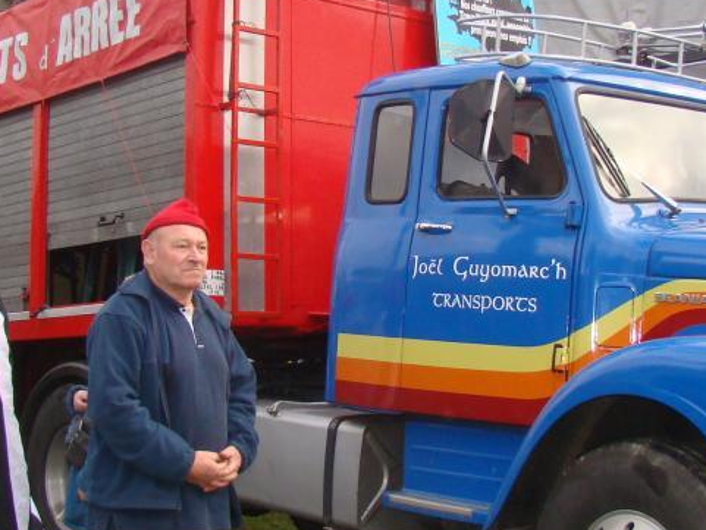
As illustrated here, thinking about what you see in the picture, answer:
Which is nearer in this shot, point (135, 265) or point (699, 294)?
point (699, 294)

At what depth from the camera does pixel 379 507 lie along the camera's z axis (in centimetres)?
593

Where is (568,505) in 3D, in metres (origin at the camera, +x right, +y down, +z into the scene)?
(0.77, 0.86, 4.86)

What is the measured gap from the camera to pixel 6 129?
27.2 ft

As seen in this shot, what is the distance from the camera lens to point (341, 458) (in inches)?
235

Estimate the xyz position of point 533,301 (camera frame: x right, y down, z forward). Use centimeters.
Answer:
(72, 15, 536)

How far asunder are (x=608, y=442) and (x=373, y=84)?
7.04 ft

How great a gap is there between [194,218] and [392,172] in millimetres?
2102

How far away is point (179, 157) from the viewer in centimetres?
679

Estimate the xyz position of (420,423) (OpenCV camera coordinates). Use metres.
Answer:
(0.30, 0.69, 5.91)

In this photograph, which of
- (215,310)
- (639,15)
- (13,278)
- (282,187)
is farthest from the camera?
(639,15)

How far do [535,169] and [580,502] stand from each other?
1.40 m

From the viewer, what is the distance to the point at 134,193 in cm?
715

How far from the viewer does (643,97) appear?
5677 mm

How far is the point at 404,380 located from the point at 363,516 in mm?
612

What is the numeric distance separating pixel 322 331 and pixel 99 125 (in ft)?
5.80

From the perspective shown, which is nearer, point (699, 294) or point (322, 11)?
point (699, 294)

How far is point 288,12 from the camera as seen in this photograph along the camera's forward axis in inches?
271

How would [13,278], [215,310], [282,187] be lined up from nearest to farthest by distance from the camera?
1. [215,310]
2. [282,187]
3. [13,278]

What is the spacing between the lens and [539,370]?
532cm

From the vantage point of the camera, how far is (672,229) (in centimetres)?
520

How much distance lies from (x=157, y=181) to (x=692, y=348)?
3.32 metres

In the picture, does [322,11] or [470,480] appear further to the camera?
[322,11]
